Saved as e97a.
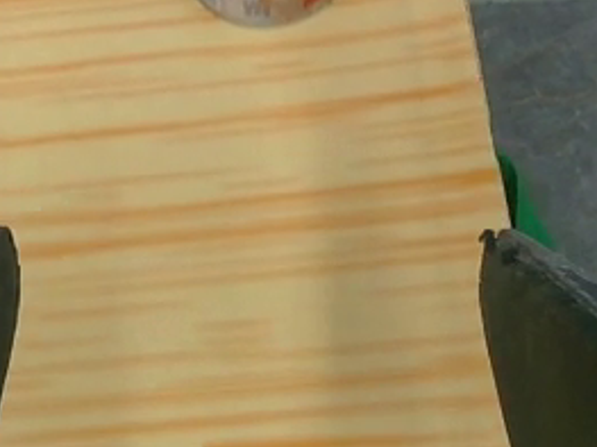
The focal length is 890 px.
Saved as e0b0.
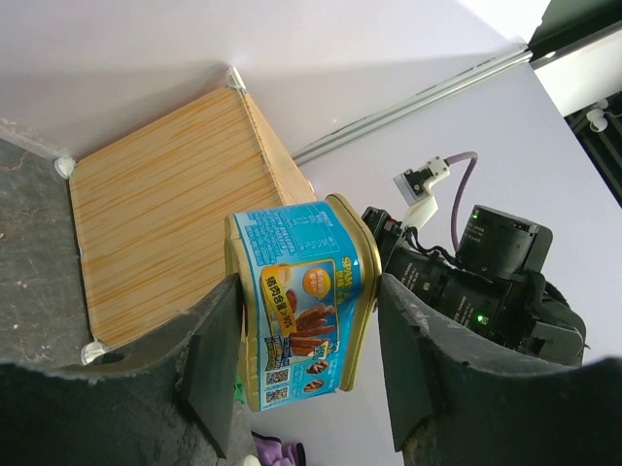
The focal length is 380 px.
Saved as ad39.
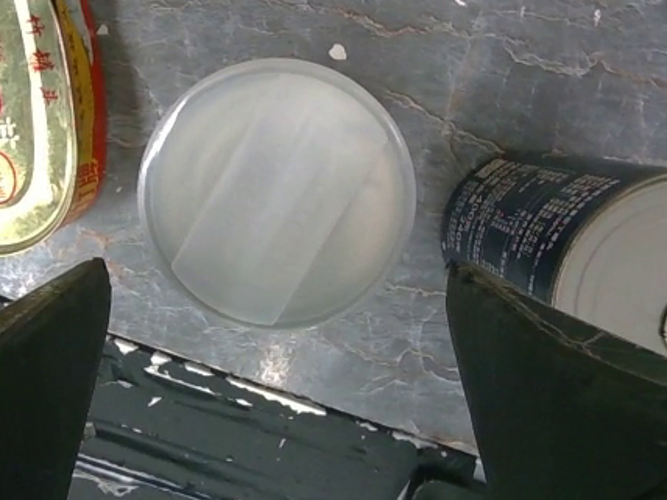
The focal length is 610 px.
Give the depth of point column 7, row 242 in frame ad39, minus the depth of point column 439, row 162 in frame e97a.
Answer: -8.4 centimetres
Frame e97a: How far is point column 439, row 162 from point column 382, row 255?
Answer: approx. 3.8 centimetres
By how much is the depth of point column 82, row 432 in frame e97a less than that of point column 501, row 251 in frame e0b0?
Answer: 6.0 centimetres
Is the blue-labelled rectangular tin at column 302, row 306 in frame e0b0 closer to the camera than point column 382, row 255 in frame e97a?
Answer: yes
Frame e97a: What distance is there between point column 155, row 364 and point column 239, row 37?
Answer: approx. 12.3 centimetres
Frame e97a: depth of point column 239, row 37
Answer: approx. 32.3 centimetres
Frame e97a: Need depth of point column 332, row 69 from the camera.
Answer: approx. 31.5 centimetres
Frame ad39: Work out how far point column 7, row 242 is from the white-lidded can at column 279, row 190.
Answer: approx. 13.1 centimetres
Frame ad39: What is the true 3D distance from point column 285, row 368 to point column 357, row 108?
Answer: approx. 16.8 centimetres
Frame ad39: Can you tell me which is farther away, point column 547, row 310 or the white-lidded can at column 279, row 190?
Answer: the white-lidded can at column 279, row 190
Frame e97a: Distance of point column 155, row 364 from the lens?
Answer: approx. 28.0 centimetres
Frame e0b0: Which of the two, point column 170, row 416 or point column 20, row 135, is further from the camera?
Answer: point column 20, row 135
